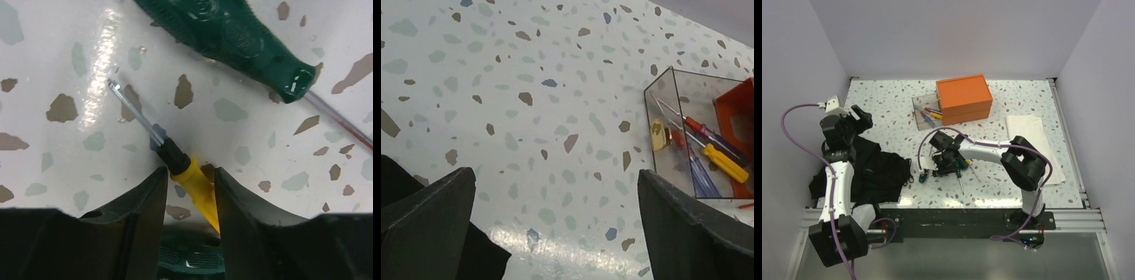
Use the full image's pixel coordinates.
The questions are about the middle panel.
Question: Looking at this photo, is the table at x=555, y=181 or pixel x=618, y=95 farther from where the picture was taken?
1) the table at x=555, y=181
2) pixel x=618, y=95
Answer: 2

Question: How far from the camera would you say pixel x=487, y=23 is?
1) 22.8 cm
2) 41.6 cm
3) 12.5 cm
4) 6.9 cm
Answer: 2

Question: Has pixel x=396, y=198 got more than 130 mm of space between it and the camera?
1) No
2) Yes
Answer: 2

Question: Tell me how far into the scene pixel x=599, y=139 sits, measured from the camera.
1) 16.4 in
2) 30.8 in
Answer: 1

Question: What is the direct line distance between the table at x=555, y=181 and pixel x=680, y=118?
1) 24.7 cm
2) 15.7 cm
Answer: 2

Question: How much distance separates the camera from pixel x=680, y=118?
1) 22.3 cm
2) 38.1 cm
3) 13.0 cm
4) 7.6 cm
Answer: 2

